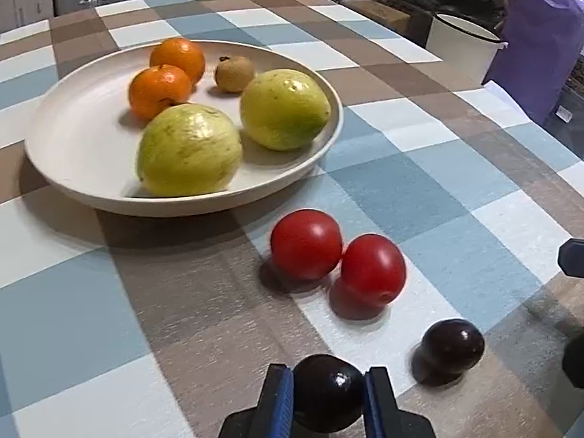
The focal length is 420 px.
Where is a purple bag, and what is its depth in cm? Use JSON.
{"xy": [550, 18], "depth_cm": 100.6}
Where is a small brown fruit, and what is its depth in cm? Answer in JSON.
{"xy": [234, 73], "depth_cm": 26.7}
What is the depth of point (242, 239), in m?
0.200
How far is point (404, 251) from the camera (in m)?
0.216
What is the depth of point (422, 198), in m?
0.248
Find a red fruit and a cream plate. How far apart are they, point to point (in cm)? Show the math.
Red fruit: at (306, 240), depth ≈ 17.4 cm
Cream plate: at (82, 142), depth ≈ 22.0 cm
Difference in the image plane ≈ 15.7 cm
Depth difference = 22.0 − 17.4 = 4.6 cm
Distance = √(difference in the image plane² + depth difference²) = √(15.7² + 4.6²) = 16.4 cm
